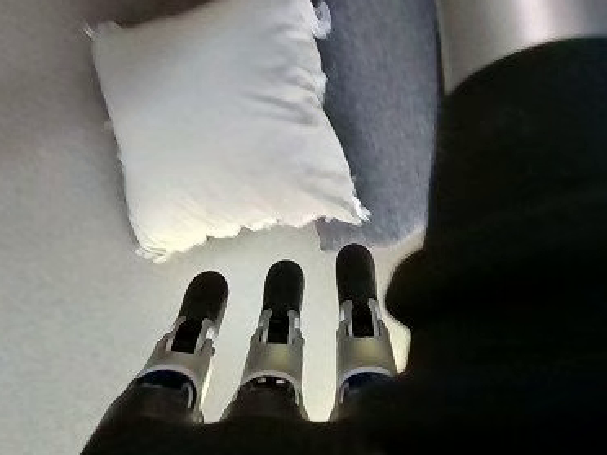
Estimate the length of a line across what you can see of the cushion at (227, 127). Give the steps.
Actual size ≈ 33.2 cm
Edges: (199, 7), (251, 229)
Size in the image = √((251 - 199)² + (229 - 7)²) = 228 px
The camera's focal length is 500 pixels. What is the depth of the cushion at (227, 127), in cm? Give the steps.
Distance = focal length · actual size / size in the image = 500 · 33.2 / 228 = 72.8 cm
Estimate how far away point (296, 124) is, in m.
0.67
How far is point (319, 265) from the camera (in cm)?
110.9
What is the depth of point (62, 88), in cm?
73.9
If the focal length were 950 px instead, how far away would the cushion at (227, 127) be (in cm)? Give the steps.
Distance = focal length · actual size / size in the image = 950 · 33.2 / 228 = 138.3 cm
